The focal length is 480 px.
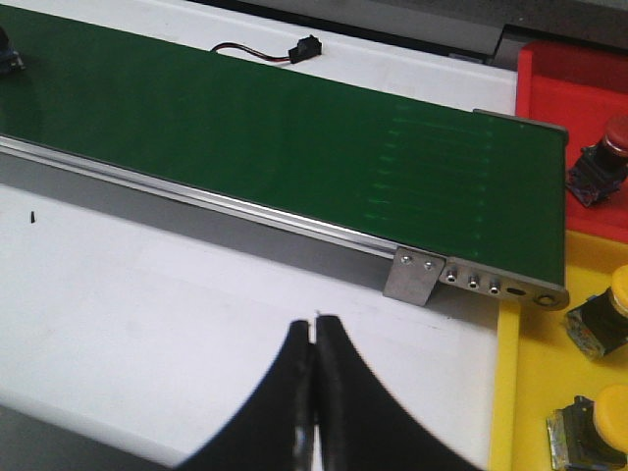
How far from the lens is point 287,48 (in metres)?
0.561

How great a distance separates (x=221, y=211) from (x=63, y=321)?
5.59 inches

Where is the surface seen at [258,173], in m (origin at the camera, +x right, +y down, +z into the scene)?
(-0.039, -0.038, 0.359)

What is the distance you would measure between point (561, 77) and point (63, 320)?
21.46 inches

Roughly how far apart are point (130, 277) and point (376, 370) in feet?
0.665

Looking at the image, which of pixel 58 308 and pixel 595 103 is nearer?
pixel 58 308

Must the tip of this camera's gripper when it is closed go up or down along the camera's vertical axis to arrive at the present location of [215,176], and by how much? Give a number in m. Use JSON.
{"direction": "up", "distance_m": 0.067}

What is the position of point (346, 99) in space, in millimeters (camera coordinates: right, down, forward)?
(30, -105, 409)

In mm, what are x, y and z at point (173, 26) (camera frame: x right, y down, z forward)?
(-164, -234, 579)

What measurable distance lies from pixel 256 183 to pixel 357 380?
10.99 inches

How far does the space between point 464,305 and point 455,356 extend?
44 millimetres

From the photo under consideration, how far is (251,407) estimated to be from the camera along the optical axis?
0.077 meters

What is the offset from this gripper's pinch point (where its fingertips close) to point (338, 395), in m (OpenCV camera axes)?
(0.001, -0.004, -0.037)

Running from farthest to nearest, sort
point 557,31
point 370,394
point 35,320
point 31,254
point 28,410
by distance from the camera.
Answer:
point 557,31 → point 31,254 → point 35,320 → point 28,410 → point 370,394

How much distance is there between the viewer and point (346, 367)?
0.088 metres

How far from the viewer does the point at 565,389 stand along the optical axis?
0.344 m

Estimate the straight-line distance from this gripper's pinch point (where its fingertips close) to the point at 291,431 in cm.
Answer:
4.7

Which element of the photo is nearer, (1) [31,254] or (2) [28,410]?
(2) [28,410]

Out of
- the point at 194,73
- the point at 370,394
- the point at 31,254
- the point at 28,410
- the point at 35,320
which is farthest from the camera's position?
the point at 194,73

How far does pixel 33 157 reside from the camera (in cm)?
37.4

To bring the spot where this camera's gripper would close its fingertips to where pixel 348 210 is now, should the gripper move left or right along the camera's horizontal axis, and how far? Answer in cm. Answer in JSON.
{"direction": "right", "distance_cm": 2.4}

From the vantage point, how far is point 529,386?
13.53 inches

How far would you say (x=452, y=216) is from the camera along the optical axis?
34.4 centimetres

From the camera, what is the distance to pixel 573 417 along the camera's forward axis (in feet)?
0.973

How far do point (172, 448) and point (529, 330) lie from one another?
26.8 cm

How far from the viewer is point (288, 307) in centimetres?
37.4

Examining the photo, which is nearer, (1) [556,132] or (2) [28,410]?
(2) [28,410]
